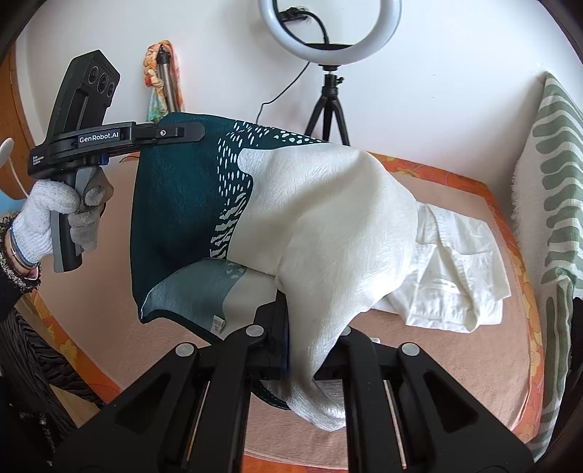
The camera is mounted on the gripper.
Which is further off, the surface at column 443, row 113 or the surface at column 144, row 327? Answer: the surface at column 443, row 113
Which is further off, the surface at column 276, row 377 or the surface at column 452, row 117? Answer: the surface at column 452, row 117
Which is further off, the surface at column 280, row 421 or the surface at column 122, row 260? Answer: the surface at column 122, row 260
